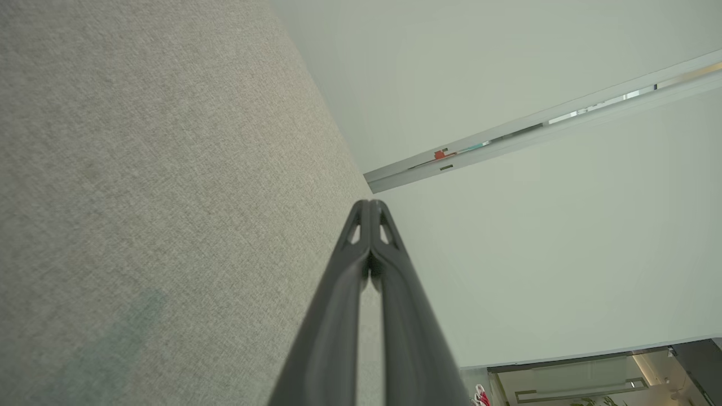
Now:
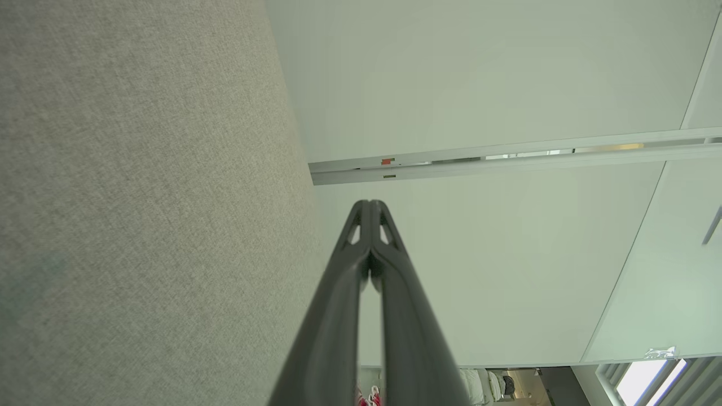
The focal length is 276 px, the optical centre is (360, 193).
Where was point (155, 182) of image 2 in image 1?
[232, 212]
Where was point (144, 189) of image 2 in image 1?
[224, 220]
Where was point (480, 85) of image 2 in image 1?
[524, 46]
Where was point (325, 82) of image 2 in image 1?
[362, 92]
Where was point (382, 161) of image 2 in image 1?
[435, 154]
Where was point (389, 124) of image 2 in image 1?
[434, 115]
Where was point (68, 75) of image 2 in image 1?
[147, 137]
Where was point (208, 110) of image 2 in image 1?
[263, 142]
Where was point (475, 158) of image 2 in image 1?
[537, 125]
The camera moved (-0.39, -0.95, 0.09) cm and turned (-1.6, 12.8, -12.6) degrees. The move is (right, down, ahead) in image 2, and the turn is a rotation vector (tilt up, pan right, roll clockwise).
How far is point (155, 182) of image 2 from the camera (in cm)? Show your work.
Same point in image 1: (232, 212)
Lens distortion: small
Without the rotation = (232, 212) rotated by (1.6, -12.8, 12.6) degrees = (147, 167)
Parallax in y = 167 − 182 = -15 px
Pixels from centre = 167 − 193 = -26 px
Depth = (focal length × move down − pixels from centre × move ahead) / parallax = (276 × (-0.95) − (-26) × 0.09) / (-15) = (-262.2 − (-2.34)) / (-15) = -259.86 / (-15) = 17.3 cm
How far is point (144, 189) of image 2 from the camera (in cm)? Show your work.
Same point in image 1: (224, 220)
Lens distortion: small
Without the rotation = (224, 220) rotated by (1.6, -12.8, 12.6) degrees = (135, 173)
Parallax in y = 173 − 189 = -16 px
Pixels from centre = 173 − 193 = -20 px
Depth = (focal length × move down − pixels from centre × move ahead) / parallax = (276 × (-0.95) − (-20) × 0.09) / (-16) = (-262.2 − (-1.8)) / (-16) = -260.4 / (-16) = 16.3 cm
